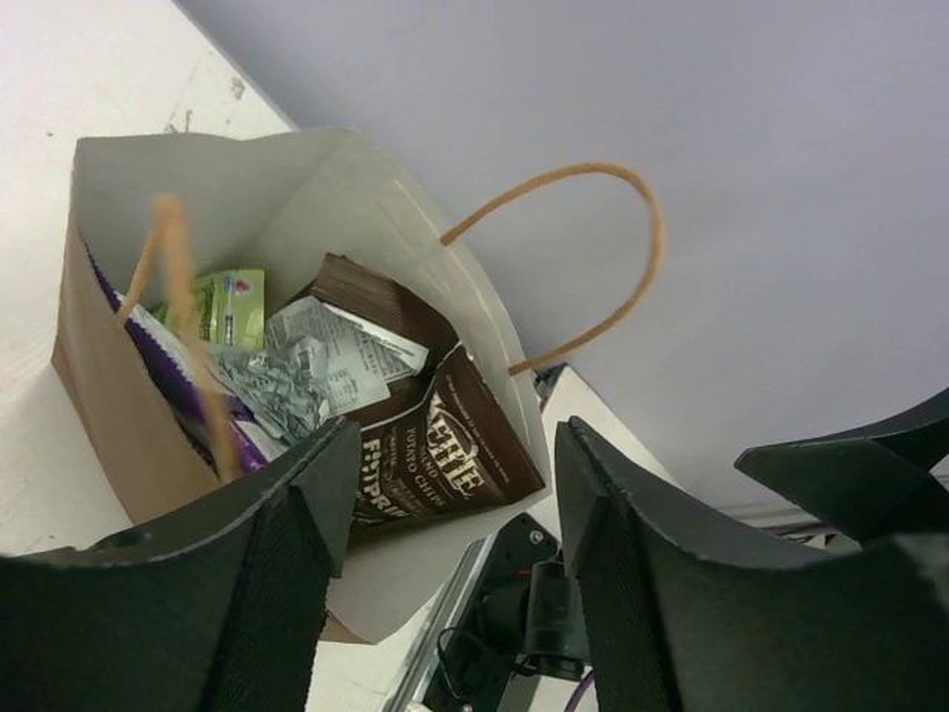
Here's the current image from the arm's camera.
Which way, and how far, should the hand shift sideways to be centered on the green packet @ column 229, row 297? Left by 144 millimeters.
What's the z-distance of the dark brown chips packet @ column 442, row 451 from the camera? Approx. 293 millimeters.
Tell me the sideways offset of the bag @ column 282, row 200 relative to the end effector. Left by 95 millimeters.
